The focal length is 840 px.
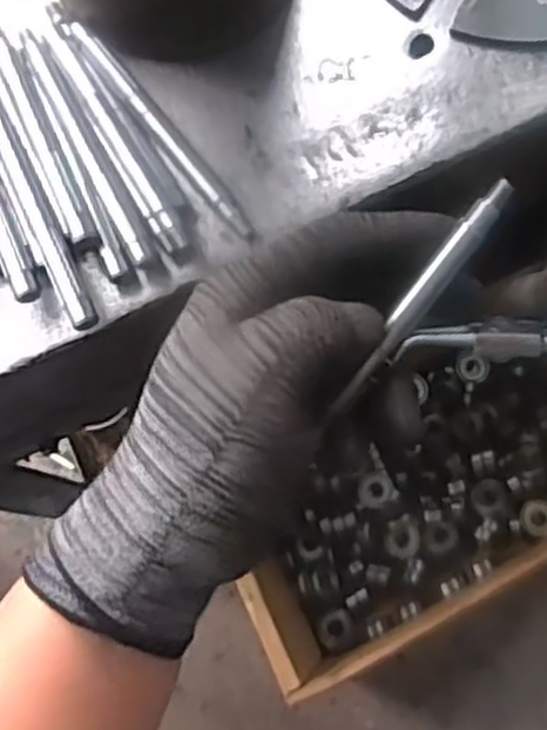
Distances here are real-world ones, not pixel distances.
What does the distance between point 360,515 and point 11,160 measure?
0.456m

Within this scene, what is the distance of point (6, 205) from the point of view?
0.402m

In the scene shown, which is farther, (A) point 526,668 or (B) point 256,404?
(A) point 526,668

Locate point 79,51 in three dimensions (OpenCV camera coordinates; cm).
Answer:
(-9.2, -15.3, 40.7)

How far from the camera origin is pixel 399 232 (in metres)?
0.300

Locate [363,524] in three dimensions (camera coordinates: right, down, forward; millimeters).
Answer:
(81, 136, 746)

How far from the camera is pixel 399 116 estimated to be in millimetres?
402

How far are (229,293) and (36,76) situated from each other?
193 mm

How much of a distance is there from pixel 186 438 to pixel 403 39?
0.254 metres

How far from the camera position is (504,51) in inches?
15.79

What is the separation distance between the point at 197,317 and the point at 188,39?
7.42 inches

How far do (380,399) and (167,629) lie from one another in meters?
0.105

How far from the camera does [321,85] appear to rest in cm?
41.0

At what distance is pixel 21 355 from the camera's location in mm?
401

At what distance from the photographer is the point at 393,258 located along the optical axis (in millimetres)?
302

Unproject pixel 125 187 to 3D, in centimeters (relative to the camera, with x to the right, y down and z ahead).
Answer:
(-6.7, -8.4, 39.6)

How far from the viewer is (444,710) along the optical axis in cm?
76.3

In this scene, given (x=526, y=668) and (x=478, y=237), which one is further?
(x=526, y=668)

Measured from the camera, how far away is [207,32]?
0.410m

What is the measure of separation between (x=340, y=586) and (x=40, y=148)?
0.480 m
